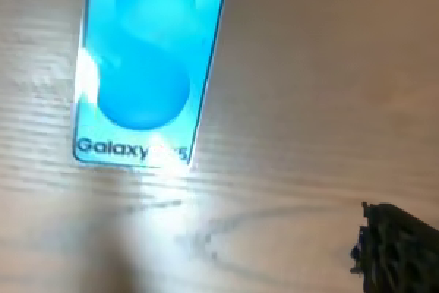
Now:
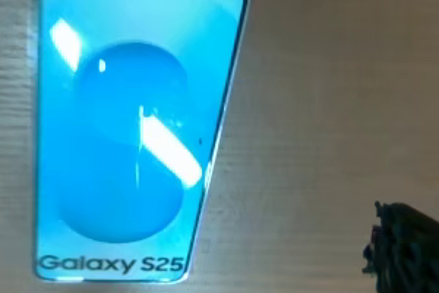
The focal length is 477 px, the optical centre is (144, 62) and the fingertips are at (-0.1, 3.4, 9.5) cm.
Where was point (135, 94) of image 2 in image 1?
[156, 5]
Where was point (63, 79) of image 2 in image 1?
out of view
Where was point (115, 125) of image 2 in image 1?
[141, 29]
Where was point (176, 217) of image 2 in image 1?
[183, 109]
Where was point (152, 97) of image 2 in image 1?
[168, 8]
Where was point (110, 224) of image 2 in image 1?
[133, 113]
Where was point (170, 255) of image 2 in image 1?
[177, 145]
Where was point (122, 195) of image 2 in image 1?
[143, 87]
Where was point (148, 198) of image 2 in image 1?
[163, 91]
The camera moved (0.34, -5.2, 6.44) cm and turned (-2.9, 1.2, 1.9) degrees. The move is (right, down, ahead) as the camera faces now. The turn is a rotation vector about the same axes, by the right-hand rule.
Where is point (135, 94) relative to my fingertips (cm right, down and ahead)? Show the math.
Match in image 1: (156, 5)
Lens distortion: small
Corrected for the turn = (156, 5) rotated by (2.9, -1.2, -1.9) degrees = (144, -20)
Disparity in y = -20 - 94 = -114 px
Pixels from centre = -20 - 62 = -82 px
Depth = (focal length * move down - pixels from centre * move ahead) / disparity = (477 * (-5.2) - (-82) * 6.44) / (-114) = (-2480.4 - (-528.08)) / (-114) = -1952.32 / (-114) = 17.1 cm
Right of the camera = (x - centre x) * depth / focal length = (135 - 144) * 17.1 / 477 = -0.3 cm
Down from the camera = (y - centre y) * depth / focal length = (94 - 62) * 17.1 / 477 = 1.1 cm
Offset = (right, down, depth) - fingertips = (-0.3, 1.1, 17.1) - (-0.1, 3.4, 9.5) = (-0.2, -2.3, 7.6) cm
Between the fingers? no
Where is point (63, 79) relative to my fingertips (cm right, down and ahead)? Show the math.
Match in image 1: out of view, so can't triangulate
Depth: about 16.3 cm
Right of the camera = (x - centre x) * depth / focal length = (63 - 144) * 16.3 / 477 = -2.8 cm
Down from the camera = (y - centre y) * depth / focal length = (79 - 62) * 16.3 / 477 = 0.6 cm
Offset = (right, down, depth) - fingertips = (-2.8, 0.6, 16.3) - (-0.1, 3.4, 9.5) = (-2.7, -2.8, 6.8) cm
Between the fingers? no
